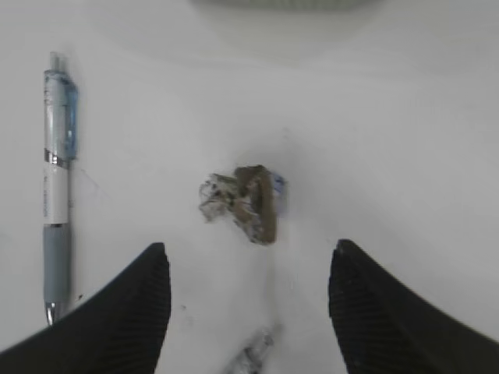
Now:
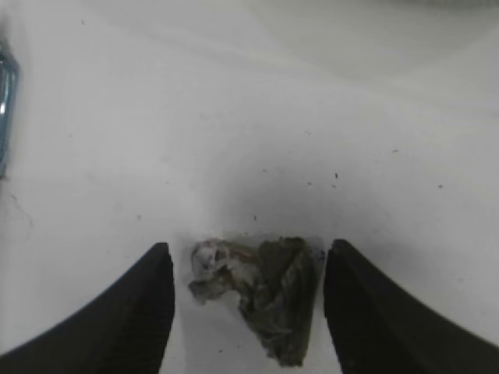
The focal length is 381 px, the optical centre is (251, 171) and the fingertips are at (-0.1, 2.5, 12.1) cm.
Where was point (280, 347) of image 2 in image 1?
[255, 232]
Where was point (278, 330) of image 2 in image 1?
[249, 213]
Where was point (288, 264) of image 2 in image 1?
[251, 177]
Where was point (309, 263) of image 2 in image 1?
[266, 179]
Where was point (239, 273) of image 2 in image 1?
[224, 187]
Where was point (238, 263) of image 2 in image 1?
[223, 183]
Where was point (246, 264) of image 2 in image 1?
[228, 183]
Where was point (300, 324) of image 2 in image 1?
[263, 212]
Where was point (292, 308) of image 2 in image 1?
[256, 201]
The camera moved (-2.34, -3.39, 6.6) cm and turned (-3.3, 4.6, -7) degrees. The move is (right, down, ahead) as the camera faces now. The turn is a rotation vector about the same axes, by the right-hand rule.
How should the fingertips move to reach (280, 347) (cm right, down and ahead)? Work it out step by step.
In image 1: (255, 232)
Lens distortion: small
With the camera's turn undone = (255, 232) rotated by (3.3, -4.6, 7) degrees = (218, 208)
Parallax in y = 208 - 347 = -139 px
Pixels from centre = 208 - 171 = 37 px
Depth = (focal length · move down - pixels from centre · move ahead) / parallax = (381 · (-3.39) - 37 · 6.6) / (-139) = (-1291.59 - 244.2) / (-139) = -1535.79 / (-139) = 11.0 cm
Right of the camera = (x - centre x) · depth / focal length = (280 - 251) · 11.0 / 381 = 0.8 cm
Down from the camera = (y - centre y) · depth / focal length = (347 - 171) · 11.0 / 381 = 5.1 cm
From the fingertips = (right, down, depth) - fingertips = (0.8, 5.1, 11.0) - (-0.1, 2.5, 12.1) = (0.9, 2.6, -1.1) cm
Would closing now pinch that exact spot? no
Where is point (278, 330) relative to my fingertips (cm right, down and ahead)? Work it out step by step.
In image 1: (249, 213)
Lens distortion: small
With the camera's turn undone = (249, 213) rotated by (3.3, -4.6, 7) degrees = (215, 189)
Parallax in y = 189 - 330 = -141 px
Pixels from centre = 189 - 171 = 18 px
Depth = (focal length · move down - pixels from centre · move ahead) / parallax = (381 · (-3.39) - 18 · 6.6) / (-141) = (-1291.59 - 118.8) / (-141) = -1410.39 / (-141) = 10.0 cm
Right of the camera = (x - centre x) · depth / focal length = (278 - 251) · 10.0 / 381 = 0.7 cm
Down from the camera = (y - centre y) · depth / focal length = (330 - 171) · 10.0 / 381 = 4.2 cm
From the fingertips = (right, down, depth) - fingertips = (0.7, 4.2, 10.0) - (-0.1, 2.5, 12.1) = (0.8, 1.7, -2.1) cm
Would closing now pinch that exact spot? maybe
